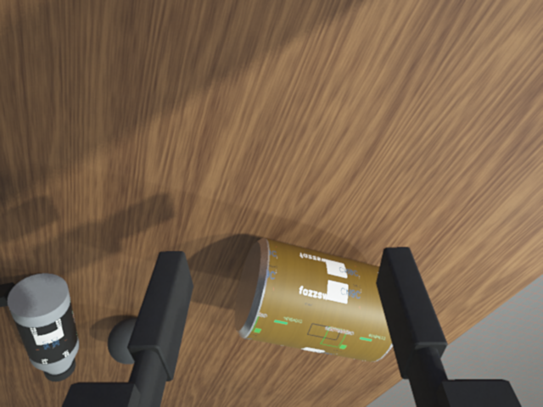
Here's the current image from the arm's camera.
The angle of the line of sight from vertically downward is 41°.
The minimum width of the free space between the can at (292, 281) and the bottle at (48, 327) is 0.146m.
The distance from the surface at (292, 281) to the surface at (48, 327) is 0.218m.
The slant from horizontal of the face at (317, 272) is 83°.
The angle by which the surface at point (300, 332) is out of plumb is 77°.
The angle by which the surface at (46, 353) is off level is 17°.
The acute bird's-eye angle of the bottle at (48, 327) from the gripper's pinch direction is 74°.
